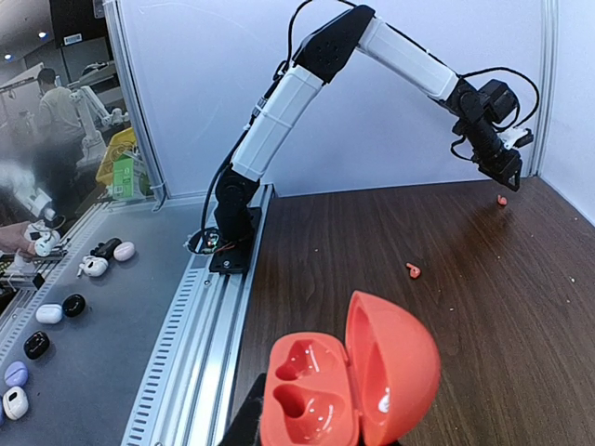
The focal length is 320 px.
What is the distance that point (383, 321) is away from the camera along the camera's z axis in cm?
7.0

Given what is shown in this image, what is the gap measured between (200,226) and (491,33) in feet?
2.581

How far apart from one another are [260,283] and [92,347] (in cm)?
29.6

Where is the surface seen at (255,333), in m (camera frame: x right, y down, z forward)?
(-0.063, 0.151, 0.405)

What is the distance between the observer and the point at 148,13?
0.532 m

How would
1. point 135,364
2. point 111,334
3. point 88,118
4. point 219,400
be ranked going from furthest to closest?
point 88,118, point 111,334, point 135,364, point 219,400

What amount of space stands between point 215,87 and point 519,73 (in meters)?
0.719

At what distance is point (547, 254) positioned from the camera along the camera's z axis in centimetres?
43.8

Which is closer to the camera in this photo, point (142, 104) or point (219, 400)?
point (219, 400)

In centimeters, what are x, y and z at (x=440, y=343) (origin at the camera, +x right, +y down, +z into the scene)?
(17.3, 15.3, 34.9)

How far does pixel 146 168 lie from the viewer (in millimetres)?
729

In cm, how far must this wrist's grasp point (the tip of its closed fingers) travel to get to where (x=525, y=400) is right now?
33.6

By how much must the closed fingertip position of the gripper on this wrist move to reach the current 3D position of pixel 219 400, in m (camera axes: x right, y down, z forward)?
(-0.097, 0.155, 0.227)

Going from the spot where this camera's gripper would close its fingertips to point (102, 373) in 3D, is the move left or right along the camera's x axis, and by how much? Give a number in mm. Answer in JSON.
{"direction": "left", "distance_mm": 284}

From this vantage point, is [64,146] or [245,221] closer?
[245,221]

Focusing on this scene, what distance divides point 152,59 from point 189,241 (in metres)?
0.420

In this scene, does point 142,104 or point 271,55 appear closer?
point 271,55

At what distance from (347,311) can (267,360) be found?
12.8 cm

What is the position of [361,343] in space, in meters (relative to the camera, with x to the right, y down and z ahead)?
(0.015, 0.031, 0.075)

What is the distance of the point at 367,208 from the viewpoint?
0.633 meters

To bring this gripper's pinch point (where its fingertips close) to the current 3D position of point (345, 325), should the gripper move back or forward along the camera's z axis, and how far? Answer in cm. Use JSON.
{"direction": "forward", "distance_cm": 30.6}

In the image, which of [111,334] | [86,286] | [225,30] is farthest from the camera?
[225,30]

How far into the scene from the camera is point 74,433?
10.45 inches

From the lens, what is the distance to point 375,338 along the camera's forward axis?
66 mm

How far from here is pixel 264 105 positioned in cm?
45.9

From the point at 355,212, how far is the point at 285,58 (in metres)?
0.354

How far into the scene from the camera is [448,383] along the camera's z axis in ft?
0.990
